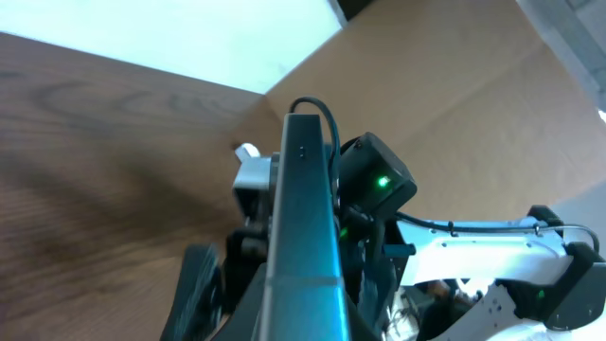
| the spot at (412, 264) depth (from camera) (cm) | 30.8 |
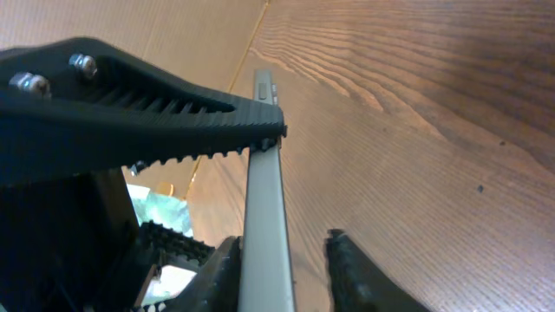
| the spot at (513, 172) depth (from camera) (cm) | 18.2 |
